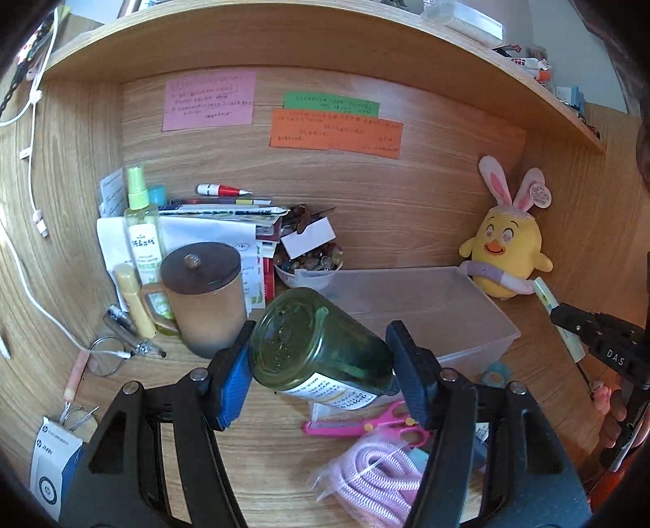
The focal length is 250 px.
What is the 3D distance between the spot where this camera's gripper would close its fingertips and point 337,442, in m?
0.15

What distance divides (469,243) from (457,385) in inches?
19.43

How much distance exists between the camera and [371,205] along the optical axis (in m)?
0.42

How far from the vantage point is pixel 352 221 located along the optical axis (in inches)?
16.94

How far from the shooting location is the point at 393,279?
34.4cm

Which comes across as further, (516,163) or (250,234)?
(516,163)

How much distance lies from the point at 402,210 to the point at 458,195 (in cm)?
13.0

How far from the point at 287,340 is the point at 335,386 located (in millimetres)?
24

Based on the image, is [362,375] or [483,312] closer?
[362,375]

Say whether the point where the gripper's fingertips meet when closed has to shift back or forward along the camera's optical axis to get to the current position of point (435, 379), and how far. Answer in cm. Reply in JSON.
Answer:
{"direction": "back", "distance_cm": 6.0}

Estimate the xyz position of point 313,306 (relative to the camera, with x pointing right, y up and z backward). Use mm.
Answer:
(-4, -16, -89)

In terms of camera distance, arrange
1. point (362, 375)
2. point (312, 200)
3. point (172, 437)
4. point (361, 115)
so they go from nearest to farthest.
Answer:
point (362, 375) < point (172, 437) < point (361, 115) < point (312, 200)

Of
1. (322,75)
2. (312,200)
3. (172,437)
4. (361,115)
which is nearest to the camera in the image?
(172,437)

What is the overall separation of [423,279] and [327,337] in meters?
0.31

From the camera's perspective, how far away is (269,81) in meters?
0.29

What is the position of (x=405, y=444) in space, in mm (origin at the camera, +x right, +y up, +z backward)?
(74, -166, -177)

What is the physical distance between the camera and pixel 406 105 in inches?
13.23

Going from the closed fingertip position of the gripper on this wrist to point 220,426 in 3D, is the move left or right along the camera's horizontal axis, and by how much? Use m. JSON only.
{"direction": "left", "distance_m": 0.032}

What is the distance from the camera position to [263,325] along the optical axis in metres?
0.10

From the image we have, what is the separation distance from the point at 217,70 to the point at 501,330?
0.54 meters

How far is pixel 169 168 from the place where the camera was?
0.32m

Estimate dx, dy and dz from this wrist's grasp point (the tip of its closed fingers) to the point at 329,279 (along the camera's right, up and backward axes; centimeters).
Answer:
(0.5, 1.4, -19.1)

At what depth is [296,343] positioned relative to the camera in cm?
8.2

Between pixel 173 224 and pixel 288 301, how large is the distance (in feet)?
0.71

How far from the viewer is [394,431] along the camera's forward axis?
7.86 inches

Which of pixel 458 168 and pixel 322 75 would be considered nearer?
pixel 322 75

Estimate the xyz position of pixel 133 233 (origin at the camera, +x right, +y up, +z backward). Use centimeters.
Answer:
(-19.9, 3.1, -20.2)
